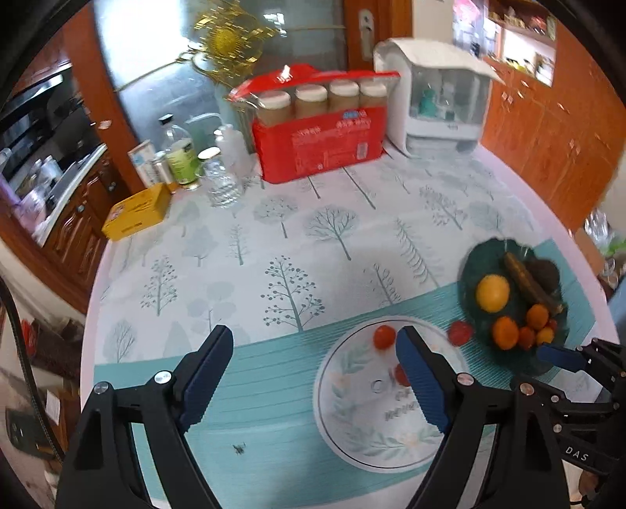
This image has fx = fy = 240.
Point (189, 385) lies at roughly 7 centimetres from the camera.
The distance between the lens and point (315, 379) is 27 centimetres.
In camera coordinates, point (370, 199) has a depth of 44 centimetres.
Point (357, 305) is more remote from the camera than point (377, 460) by 12 centimetres.
Of point (505, 277) and point (288, 194), the one nearer the lens is point (505, 277).
Going straight from point (505, 277) to point (357, 305) covers 26 centimetres.
